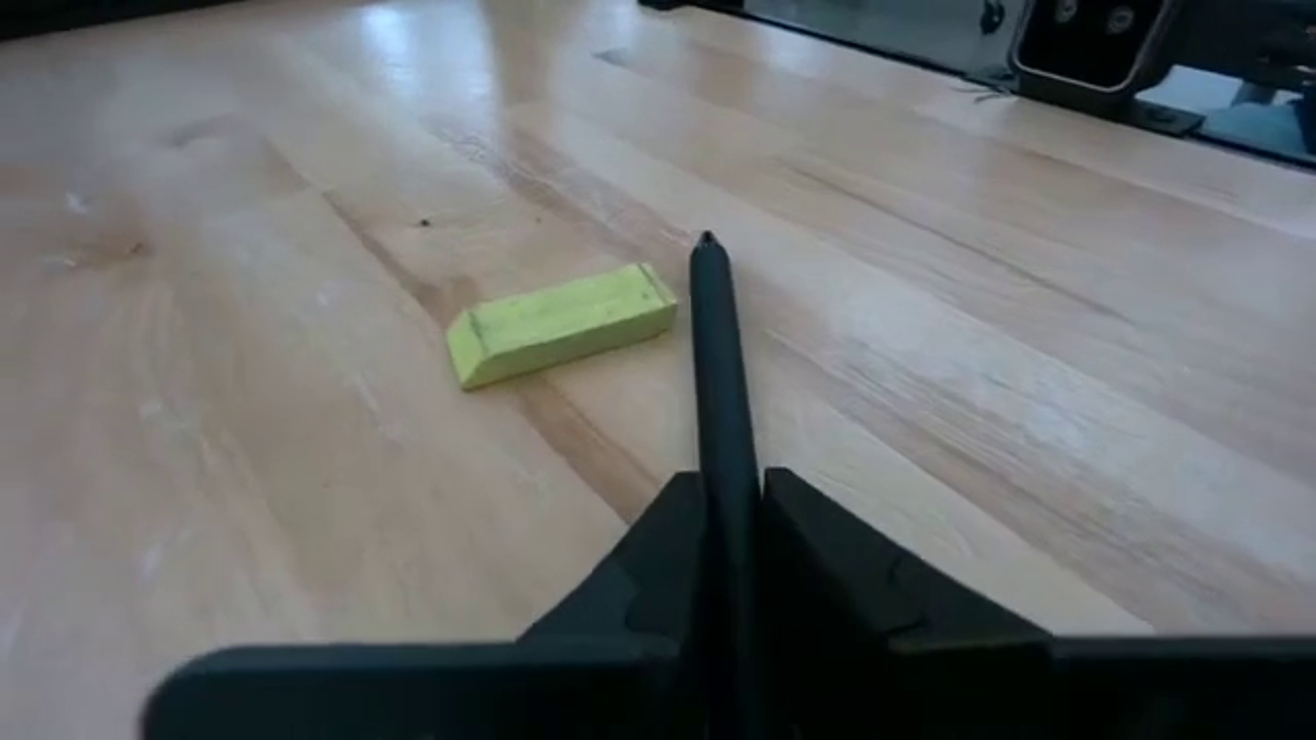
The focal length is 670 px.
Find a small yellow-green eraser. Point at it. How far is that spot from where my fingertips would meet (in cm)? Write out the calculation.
Where the fingertips would meet: pixel (725, 493), depth ≈ 11.0 cm
Small yellow-green eraser: pixel (527, 331), depth ≈ 14.2 cm
Ahead = object depth - fingertip depth = 14.2 - 11.0 = 3.2 cm
Right of the fingertips ≈ -3.9 cm
Down from the fingertips ≈ -2.9 cm
Distance = sqrt(ahead^2 + right^2 + down^2) = sqrt(3.2^2 + (-3.9)^2 + (-2.9)^2) = 5.8 cm
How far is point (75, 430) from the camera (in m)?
0.131
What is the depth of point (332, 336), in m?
0.151
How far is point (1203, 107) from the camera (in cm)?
23.7
